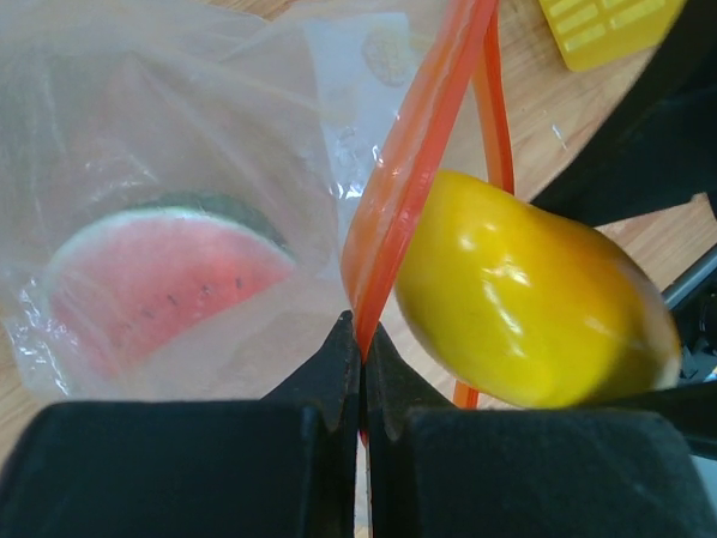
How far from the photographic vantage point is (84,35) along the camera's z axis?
0.289 meters

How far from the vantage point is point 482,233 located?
0.413 ft

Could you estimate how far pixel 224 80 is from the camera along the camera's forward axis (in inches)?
12.25

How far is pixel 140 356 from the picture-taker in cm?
29.0

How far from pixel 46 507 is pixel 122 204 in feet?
0.980

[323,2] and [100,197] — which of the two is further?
[323,2]

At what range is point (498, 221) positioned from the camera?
0.129 meters

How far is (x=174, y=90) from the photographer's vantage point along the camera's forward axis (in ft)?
0.990

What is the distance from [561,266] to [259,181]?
23.2cm

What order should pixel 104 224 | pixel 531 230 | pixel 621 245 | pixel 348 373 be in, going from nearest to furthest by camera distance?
1. pixel 348 373
2. pixel 531 230
3. pixel 104 224
4. pixel 621 245

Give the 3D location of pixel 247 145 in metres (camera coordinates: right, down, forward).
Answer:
(-0.075, -0.083, 0.315)

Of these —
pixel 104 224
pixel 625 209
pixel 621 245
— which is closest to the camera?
pixel 625 209

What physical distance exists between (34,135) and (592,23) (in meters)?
0.380

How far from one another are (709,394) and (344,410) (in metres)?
0.085

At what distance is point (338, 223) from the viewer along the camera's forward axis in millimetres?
328

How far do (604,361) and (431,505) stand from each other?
0.389 ft

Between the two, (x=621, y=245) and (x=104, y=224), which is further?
(x=621, y=245)

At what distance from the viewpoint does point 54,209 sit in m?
0.283

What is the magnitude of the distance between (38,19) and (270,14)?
0.141 m

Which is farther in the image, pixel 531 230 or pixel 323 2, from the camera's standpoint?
pixel 323 2

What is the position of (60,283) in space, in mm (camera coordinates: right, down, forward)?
(-177, 9, 278)

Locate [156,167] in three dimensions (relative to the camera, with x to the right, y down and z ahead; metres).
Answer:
(-0.129, -0.065, 0.300)

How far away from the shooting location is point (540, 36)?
0.381 metres
